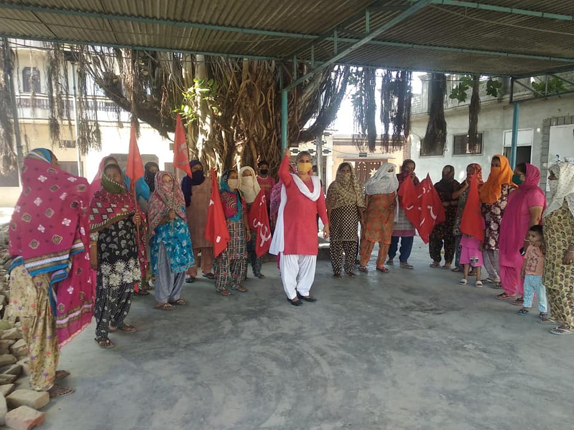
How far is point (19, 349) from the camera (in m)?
3.17
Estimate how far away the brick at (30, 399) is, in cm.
245.5
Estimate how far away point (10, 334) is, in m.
3.38
